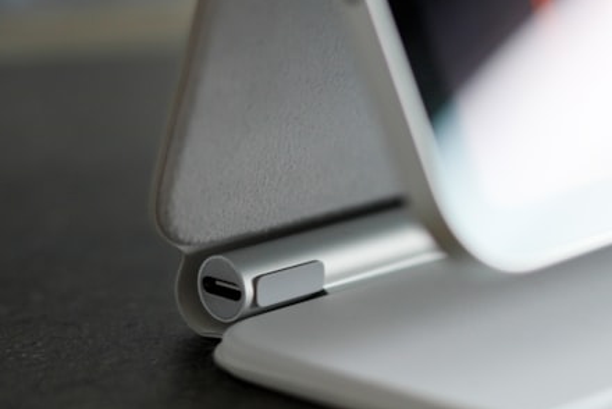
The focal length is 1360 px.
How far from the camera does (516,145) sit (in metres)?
0.33

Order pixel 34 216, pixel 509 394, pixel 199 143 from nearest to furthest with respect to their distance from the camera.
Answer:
pixel 509 394 → pixel 199 143 → pixel 34 216

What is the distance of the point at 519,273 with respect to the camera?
0.36m

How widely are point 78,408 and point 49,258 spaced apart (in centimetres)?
16

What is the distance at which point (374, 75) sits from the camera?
313mm

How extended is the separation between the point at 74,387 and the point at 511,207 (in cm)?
12

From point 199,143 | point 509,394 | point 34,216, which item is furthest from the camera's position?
point 34,216

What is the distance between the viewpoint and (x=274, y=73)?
1.27 ft

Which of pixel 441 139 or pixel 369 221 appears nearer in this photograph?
pixel 441 139

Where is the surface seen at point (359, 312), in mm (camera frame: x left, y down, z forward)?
(-14, 28, 358)

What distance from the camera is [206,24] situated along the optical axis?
38 centimetres

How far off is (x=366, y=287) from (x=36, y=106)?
1.50ft

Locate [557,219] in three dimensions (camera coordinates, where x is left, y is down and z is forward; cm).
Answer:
(-6, 0, 32)

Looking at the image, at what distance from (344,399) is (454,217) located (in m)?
0.05

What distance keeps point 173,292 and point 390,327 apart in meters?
0.11

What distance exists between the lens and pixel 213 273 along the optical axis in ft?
1.23

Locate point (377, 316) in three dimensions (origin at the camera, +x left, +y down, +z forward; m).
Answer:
(-0.02, 0.03, 0.35)

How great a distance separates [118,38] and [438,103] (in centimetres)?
76

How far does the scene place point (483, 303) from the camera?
0.36 metres

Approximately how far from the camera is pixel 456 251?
0.31 meters

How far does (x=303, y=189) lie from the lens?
397 mm

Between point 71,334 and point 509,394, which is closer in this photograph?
point 509,394

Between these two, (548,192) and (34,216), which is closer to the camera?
(548,192)
